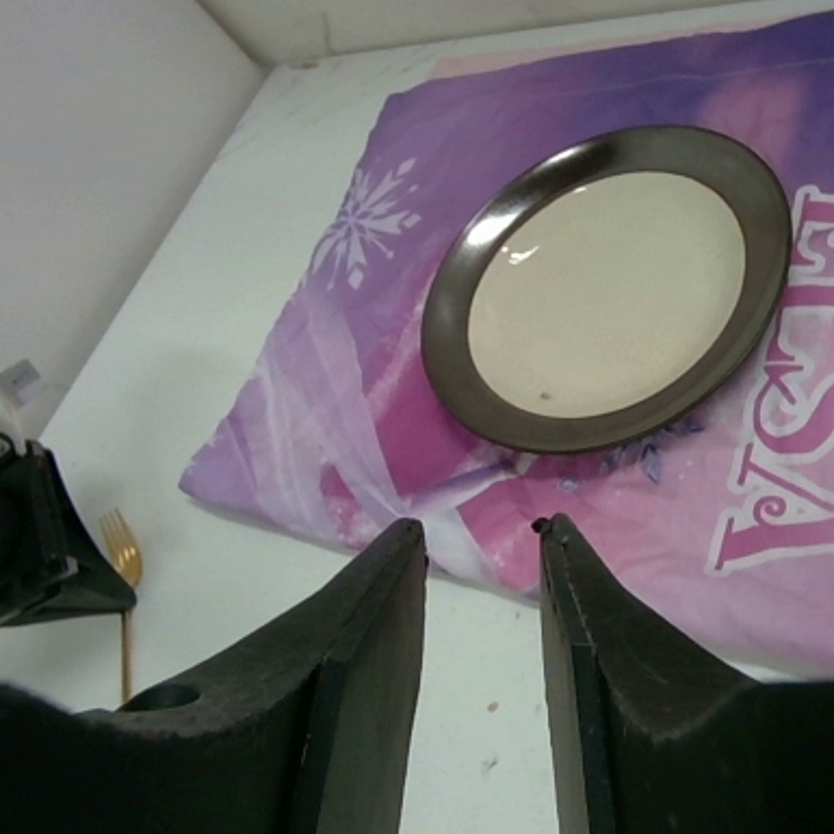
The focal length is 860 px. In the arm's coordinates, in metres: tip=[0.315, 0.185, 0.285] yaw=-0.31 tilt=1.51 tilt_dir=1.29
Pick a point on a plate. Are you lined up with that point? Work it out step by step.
Plate: pixel (605, 293)
Where the gripper would land, going straight down: (800, 814)
Offset right in the image ≈ -0.050 m
Offset up in the image ≈ 0.282 m
Image right, in the arm's axes = (cos(yaw), sin(yaw)) = (cos(-0.31), sin(-0.31)) = (0.952, -0.305)
Image up, in the arm's axes = (-sin(yaw), cos(yaw)) = (0.305, 0.952)
Move = offset right × image right + offset up × image up = -0.050 × (0.952, -0.305) + 0.282 × (0.305, 0.952) = (0.038, 0.284) m
New position = tip + move = (0.315, 0.185) + (0.038, 0.284) = (0.353, 0.469) m
Length of the move = √(0.038² + 0.284²) = 0.287 m
Lined up (within 0.02 m)? 0.287 ≥ 0.02, so no
